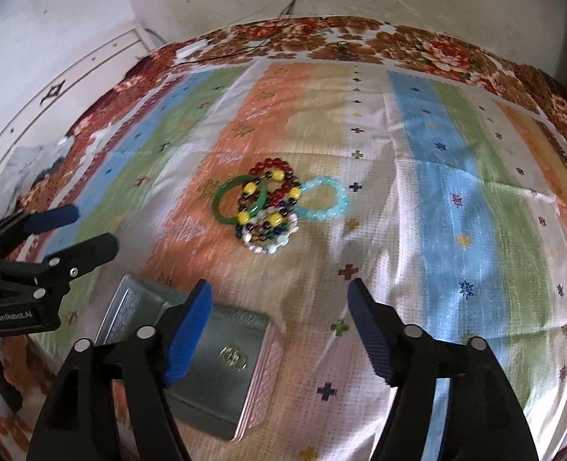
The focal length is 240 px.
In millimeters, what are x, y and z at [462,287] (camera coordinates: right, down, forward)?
(187, 61, 198)

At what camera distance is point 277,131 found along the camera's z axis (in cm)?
37.0

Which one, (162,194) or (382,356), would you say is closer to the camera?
(382,356)

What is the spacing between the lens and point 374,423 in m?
0.134

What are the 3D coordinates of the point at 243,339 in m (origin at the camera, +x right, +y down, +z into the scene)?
(-0.036, 0.098, 0.200)

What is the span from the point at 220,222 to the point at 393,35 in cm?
84.3

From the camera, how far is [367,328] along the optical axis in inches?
3.38

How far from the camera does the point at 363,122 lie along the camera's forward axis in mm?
356

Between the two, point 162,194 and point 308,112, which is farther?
point 308,112

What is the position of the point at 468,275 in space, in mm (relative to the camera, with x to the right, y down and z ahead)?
(201, 50, 204)

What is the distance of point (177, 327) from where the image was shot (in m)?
0.072

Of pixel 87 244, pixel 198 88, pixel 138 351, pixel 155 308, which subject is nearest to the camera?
pixel 138 351

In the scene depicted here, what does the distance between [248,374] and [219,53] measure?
0.942 metres

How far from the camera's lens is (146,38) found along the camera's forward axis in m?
0.801

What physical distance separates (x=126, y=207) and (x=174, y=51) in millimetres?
901

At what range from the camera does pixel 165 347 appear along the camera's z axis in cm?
6.4

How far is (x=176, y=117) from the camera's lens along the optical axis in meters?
0.457

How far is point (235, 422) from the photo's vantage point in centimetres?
15.5

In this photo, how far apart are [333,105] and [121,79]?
3.345ft

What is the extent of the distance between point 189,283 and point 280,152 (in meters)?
0.218

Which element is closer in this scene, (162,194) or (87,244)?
(87,244)

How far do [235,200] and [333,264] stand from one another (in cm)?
14.8

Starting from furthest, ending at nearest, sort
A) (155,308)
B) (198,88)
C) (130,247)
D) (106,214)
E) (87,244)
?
(198,88) > (106,214) > (130,247) > (155,308) > (87,244)
